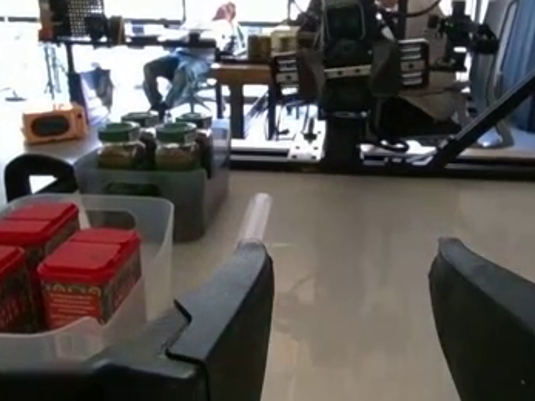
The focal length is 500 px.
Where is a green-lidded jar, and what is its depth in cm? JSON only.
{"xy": [178, 151], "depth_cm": 54.8}
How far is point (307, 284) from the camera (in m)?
0.483
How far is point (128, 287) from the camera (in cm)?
35.5
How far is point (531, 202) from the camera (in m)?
0.666
